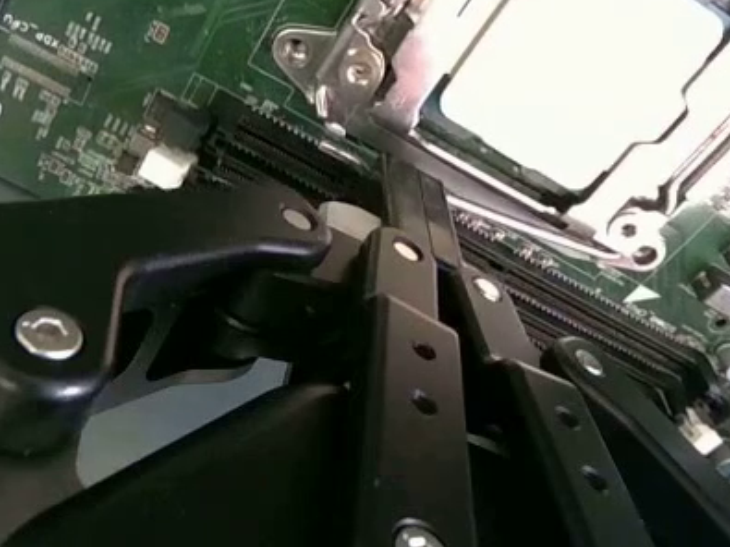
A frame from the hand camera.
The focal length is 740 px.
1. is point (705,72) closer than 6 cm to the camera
Nope.
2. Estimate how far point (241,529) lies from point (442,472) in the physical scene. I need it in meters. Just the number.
0.021
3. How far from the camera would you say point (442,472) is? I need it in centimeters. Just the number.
7.4
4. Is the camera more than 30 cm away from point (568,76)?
Nope.
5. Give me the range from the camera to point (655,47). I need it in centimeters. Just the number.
13.7
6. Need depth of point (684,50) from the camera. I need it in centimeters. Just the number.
13.8
